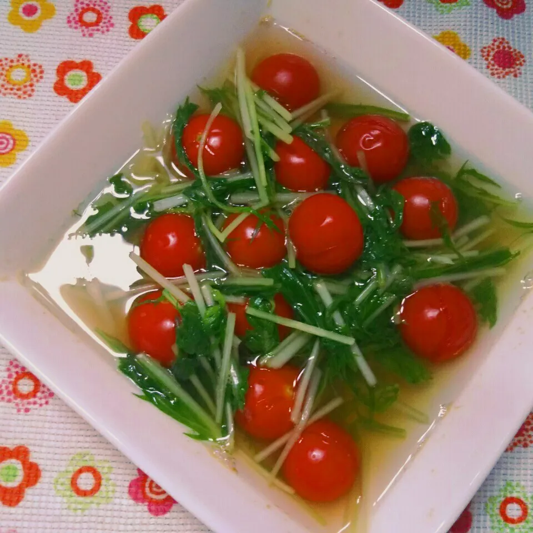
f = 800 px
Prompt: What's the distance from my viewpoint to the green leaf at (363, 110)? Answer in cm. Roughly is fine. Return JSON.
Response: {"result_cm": 30}

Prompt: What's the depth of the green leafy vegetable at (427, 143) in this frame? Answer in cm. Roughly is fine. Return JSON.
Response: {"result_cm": 29}

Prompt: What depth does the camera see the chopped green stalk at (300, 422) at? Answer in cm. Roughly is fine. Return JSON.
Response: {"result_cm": 28}

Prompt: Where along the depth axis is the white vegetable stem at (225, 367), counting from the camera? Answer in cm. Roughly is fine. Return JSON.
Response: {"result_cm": 27}

